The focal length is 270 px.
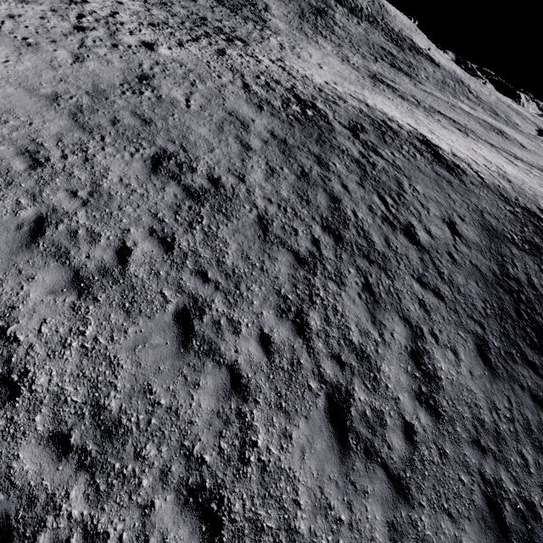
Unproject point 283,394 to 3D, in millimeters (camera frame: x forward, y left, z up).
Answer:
(6141, -278, -2792)

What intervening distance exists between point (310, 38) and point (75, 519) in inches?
2043

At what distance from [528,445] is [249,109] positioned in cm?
1636

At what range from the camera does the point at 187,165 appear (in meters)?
9.45

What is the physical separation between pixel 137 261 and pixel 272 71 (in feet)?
65.0

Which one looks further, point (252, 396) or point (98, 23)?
point (98, 23)

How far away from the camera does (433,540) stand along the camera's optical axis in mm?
5488

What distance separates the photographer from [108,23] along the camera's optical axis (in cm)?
1498

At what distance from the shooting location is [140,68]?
12578 millimetres

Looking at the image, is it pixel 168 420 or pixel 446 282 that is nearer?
pixel 168 420

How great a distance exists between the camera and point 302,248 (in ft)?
29.3

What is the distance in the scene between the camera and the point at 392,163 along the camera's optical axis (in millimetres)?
15148

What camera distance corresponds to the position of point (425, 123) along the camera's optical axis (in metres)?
25.7

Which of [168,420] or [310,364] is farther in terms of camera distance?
[310,364]

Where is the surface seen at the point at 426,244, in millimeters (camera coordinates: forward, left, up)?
(11203, -6389, 1103)

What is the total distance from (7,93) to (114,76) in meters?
4.17

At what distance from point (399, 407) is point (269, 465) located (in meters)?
3.62

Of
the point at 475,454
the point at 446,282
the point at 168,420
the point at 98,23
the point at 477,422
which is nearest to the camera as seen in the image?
the point at 168,420

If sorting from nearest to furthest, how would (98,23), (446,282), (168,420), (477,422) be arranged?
(168,420) < (477,422) < (446,282) < (98,23)

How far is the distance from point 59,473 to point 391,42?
256 feet

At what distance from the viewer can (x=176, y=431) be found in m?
5.12

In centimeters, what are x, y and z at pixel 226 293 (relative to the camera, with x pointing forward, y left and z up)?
(709, 116, -56)

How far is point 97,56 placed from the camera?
11.9m
